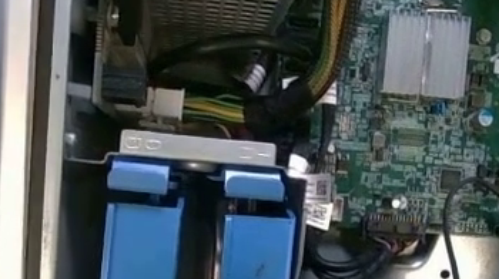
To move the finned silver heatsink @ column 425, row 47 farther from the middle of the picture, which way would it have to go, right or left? Right.
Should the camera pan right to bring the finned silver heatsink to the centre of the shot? Yes.
